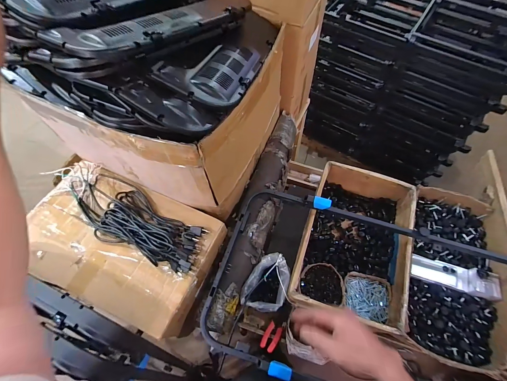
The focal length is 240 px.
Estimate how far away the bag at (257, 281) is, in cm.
79.2
